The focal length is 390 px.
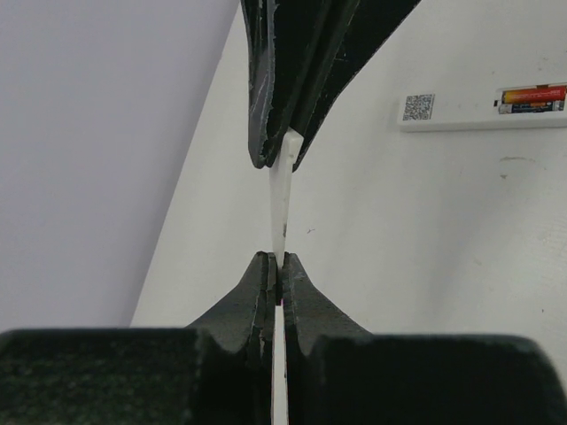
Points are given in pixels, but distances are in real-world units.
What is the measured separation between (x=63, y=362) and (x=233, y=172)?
540mm

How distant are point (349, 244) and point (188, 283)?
0.283 metres

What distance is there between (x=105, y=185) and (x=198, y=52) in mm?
255

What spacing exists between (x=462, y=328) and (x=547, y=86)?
0.703ft

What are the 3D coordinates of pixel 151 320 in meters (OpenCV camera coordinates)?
(-0.219, 0.178, 0.632)

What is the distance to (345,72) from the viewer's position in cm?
11.6

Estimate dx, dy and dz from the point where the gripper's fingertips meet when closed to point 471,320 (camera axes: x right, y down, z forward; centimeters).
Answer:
(16.2, 7.3, 17.7)

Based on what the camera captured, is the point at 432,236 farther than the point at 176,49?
No

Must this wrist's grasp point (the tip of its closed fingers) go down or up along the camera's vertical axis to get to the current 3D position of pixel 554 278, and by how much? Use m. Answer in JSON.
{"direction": "down", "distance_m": 0.032}

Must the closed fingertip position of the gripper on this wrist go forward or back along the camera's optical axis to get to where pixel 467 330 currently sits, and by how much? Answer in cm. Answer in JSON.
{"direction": "forward", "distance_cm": 17.8}

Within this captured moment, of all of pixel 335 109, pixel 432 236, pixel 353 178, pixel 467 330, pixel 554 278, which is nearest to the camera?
pixel 554 278

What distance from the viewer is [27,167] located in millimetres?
494

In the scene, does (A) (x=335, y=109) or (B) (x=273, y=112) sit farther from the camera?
(A) (x=335, y=109)

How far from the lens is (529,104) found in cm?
31.4

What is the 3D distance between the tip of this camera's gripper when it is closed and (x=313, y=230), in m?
0.306

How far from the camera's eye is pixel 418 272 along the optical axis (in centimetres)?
36.4

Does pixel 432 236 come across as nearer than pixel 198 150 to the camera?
Yes

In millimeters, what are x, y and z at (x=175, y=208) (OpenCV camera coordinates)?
(-180, -7, 643)

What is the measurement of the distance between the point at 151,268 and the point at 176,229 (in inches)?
3.50

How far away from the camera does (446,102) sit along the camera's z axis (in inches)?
14.24

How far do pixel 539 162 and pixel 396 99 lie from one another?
0.156 metres

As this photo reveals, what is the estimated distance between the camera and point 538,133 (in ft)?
1.053

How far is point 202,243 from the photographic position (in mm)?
581

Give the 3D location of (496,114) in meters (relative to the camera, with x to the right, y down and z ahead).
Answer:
(0.184, -0.085, 0.330)

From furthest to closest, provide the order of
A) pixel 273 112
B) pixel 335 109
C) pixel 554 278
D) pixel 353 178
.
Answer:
pixel 335 109
pixel 353 178
pixel 554 278
pixel 273 112

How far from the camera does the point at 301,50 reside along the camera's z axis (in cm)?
10.7

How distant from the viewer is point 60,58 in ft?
1.606
